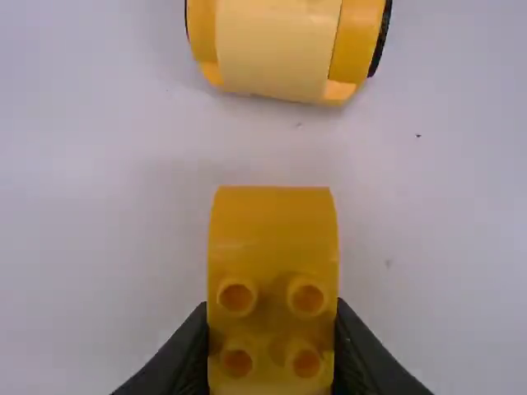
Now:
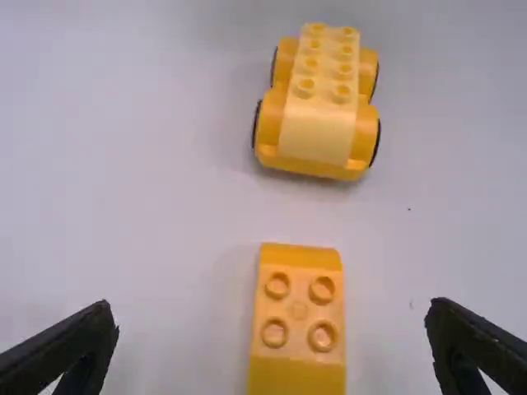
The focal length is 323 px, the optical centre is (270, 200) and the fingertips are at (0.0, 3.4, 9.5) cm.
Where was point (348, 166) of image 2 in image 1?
[330, 95]
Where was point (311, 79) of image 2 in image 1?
out of view
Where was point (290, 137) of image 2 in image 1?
[231, 54]
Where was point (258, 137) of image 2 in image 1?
[192, 49]
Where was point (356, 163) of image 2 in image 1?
[343, 87]
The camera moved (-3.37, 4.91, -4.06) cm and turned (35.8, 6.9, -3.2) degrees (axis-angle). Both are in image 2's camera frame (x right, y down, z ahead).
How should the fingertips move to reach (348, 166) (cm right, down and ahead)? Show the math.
Match in image 1: (330, 95)
Lens distortion: small
With the camera's turn undone = (330, 95) rotated by (-35.8, -6.9, 3.2) degrees = (289, 306)
Disparity in y = 306 − 166 = 140 px
Pixels from centre = 306 − 200 = 106 px
Depth = (focal length × move down − pixels from centre × move ahead) ÷ disparity = (323 × 4.91 − 106 × (-4.06)) ÷ 140 = (1585.93 − (-430.36)) ÷ 140 = 2016.29 ÷ 140 = 14.4 cm
Right of the camera = (x − centre x) × depth ÷ focal length = (348 − 270) × 14.4 ÷ 323 = 3.5 cm
Down from the camera = (y − centre y) × depth ÷ focal length = (166 − 200) × 14.4 ÷ 323 = -1.5 cm
Offset = (right, down, depth) − fingertips = (3.5, -1.5, 14.4) − (0.0, 3.4, 9.5) = (3.5, -4.9, 4.9) cm
Between the fingers? no
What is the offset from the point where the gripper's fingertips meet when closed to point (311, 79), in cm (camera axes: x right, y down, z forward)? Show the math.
Match in image 1: out of view, so can't triangulate
Estimated depth ≈ 15.2 cm
Right of the camera = (x − centre x) × depth ÷ focal length = (311 − 270) × 15.2 ÷ 323 = 1.9 cm
Down from the camera = (y − centre y) × depth ÷ focal length = (79 − 200) × 15.2 ÷ 323 = -5.7 cm
Offset = (right, down, depth) − fingertips = (1.9, -5.7, 15.2) − (0.0, 3.4, 9.5) = (1.9, -9.1, 5.7) cm
Between the fingers? no
